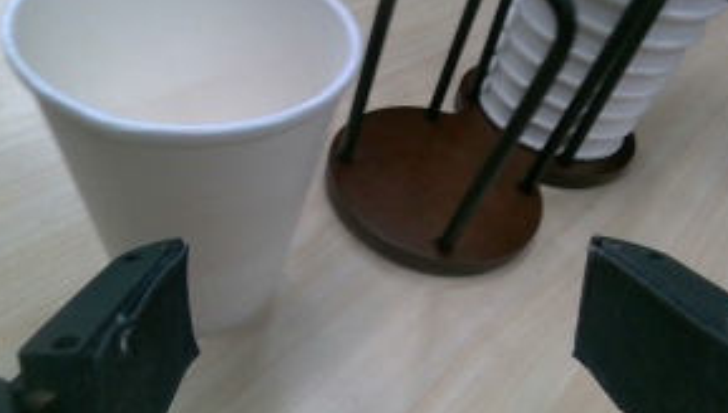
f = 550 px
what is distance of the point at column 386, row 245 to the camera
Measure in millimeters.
237 mm
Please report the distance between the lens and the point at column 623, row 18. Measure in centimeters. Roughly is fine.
21 cm
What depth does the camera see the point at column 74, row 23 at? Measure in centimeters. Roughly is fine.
15 cm
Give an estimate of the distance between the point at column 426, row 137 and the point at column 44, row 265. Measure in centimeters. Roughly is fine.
19 cm
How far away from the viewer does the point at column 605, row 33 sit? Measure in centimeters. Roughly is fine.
25 cm
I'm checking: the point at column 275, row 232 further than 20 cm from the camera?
Nope
